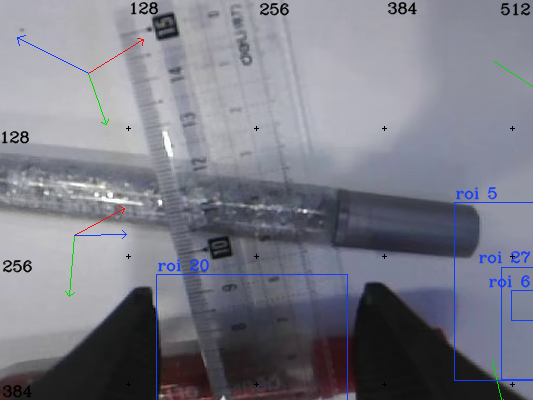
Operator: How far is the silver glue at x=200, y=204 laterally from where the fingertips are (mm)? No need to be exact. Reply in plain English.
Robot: Roughly 12 mm left for the silver glue at x=200, y=204.
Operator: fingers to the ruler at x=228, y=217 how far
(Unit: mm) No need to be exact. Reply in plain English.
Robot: 20 mm in a straight line.
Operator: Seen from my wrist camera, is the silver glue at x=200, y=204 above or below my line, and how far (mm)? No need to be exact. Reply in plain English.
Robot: Shift 17 mm up to line up.
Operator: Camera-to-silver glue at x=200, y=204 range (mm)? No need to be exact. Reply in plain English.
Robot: Close to 127 mm.
